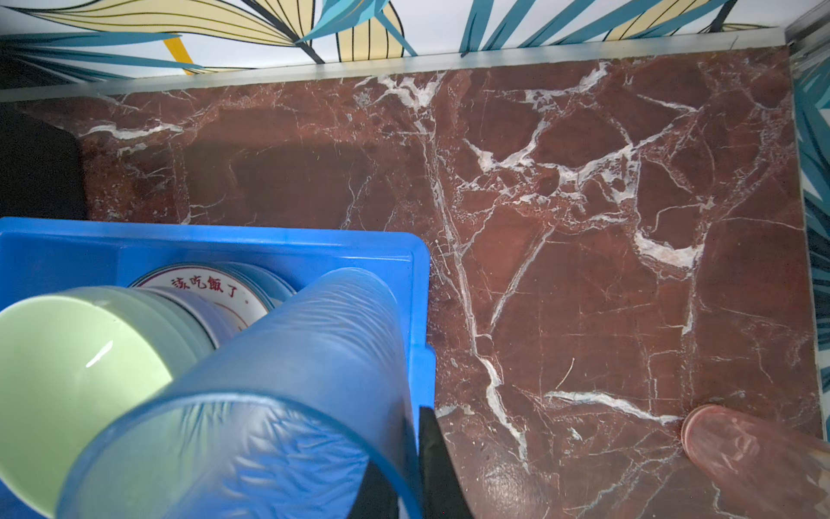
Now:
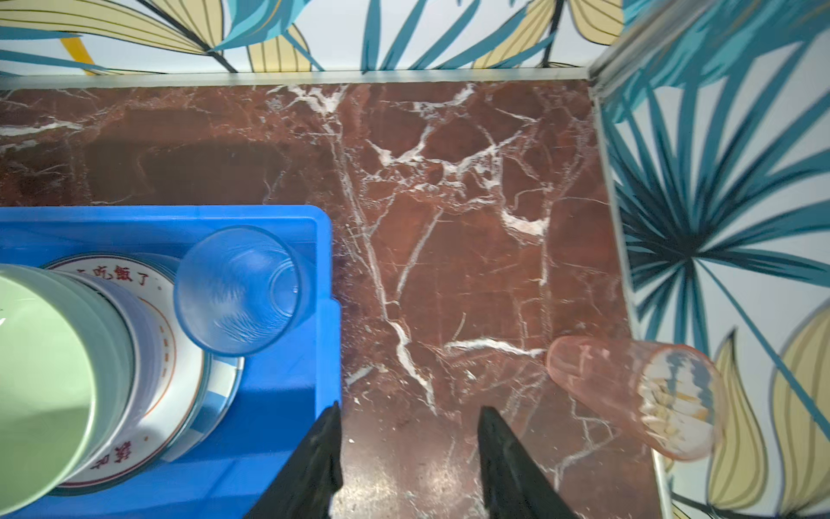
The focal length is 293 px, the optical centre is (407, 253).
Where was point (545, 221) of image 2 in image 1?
[697, 249]
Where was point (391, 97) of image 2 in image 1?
[496, 84]
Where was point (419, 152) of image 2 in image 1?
[528, 154]
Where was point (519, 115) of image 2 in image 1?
[672, 102]
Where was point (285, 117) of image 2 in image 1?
[374, 114]
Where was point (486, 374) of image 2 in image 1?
[597, 436]
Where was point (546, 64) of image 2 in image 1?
[718, 27]
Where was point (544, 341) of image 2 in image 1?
[681, 407]
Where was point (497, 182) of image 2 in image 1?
[631, 194]
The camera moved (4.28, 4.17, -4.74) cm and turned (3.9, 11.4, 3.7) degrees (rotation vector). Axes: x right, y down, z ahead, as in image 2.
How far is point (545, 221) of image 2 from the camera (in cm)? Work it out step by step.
Same point in image 1: (697, 249)
Lens distortion: small
With the camera's turn undone = (697, 249) rotated by (-3.9, -11.4, -3.7) degrees = (599, 254)
Shift in x = 599 - 545 = 54 px
Pixels from centre = 599 - 407 = 192 px
Depth = (focal length · move right - pixels from centre · move ahead) / shift = (293 · 4.28 - 192 · (-4.74)) / 54 = (1254.04 - (-910.08)) / 54 = 2164.12 / 54 = 40.1 cm
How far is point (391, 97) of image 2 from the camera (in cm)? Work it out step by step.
Same point in image 1: (496, 84)
Lens distortion: small, but non-square pixels can throw off triangulation
Depth by eye ≈ 38.6 cm
